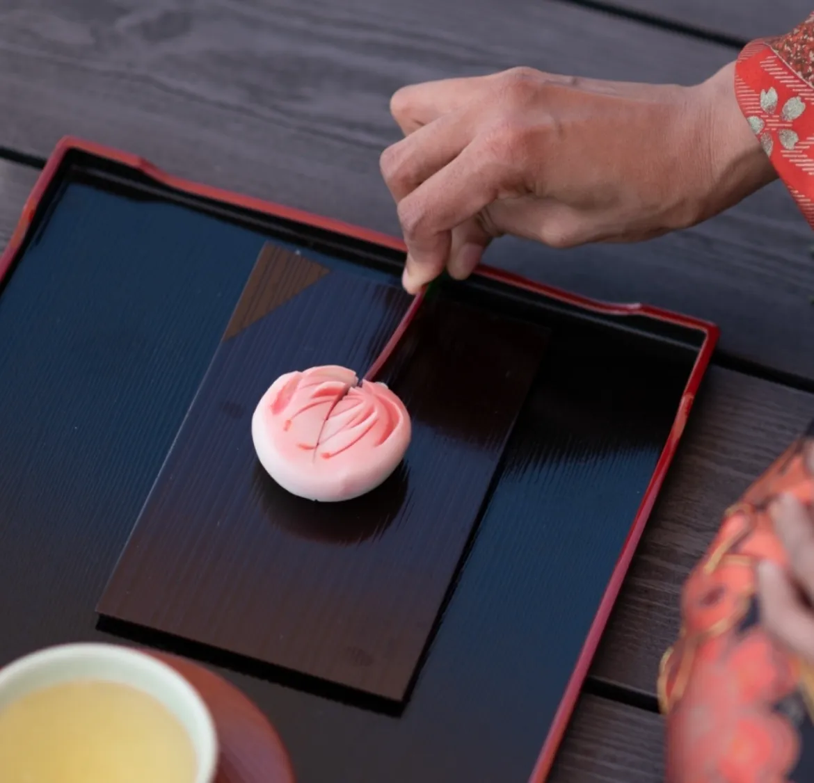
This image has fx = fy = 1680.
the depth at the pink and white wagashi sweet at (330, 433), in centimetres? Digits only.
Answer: 48.9
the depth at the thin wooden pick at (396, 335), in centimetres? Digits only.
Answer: 52.0
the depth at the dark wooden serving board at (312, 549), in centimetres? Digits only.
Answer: 48.3
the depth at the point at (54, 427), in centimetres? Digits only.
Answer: 50.1
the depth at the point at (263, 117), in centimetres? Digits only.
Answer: 57.5
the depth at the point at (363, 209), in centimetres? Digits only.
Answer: 56.1
